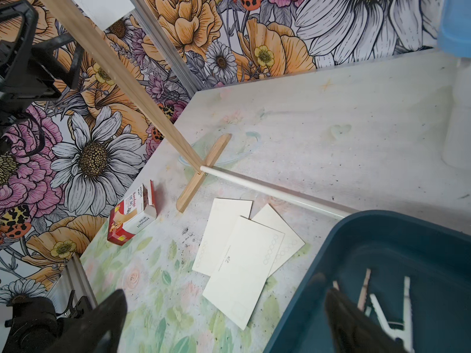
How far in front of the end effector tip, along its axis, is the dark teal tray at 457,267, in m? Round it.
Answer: 0.08
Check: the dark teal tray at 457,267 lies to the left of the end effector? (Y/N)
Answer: N
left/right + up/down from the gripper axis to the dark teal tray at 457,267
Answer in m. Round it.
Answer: 0.23 to the right, 0.07 down
